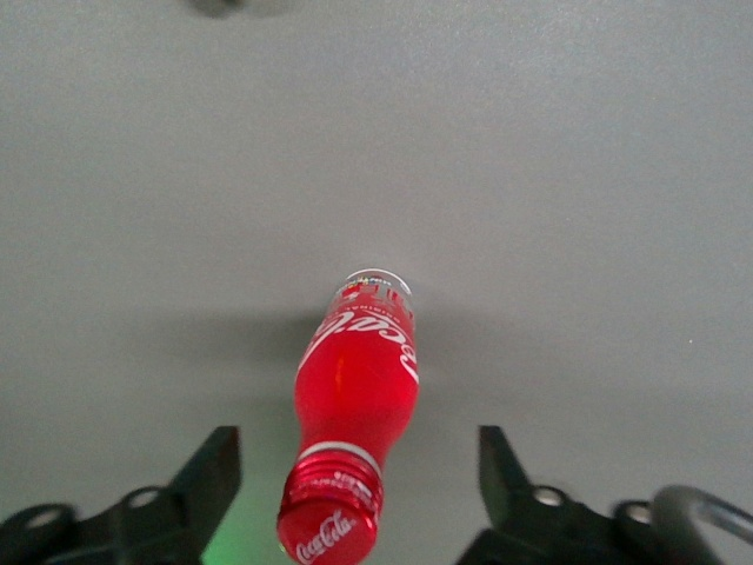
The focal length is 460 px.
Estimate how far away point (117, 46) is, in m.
0.26
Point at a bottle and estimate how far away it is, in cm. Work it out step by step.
Pixel: (357, 381)
Opposite edges: (297, 411), (406, 425)
Size in the image = sqrt((406 - 297)^2 + (425 - 411)^2) = 110 px
Real size ≈ 3.7 cm
Depth = focal length * real size / size in the image = 460 * 3.7 / 110 = 15.5 cm
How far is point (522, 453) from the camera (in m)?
0.32
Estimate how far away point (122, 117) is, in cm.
26.7
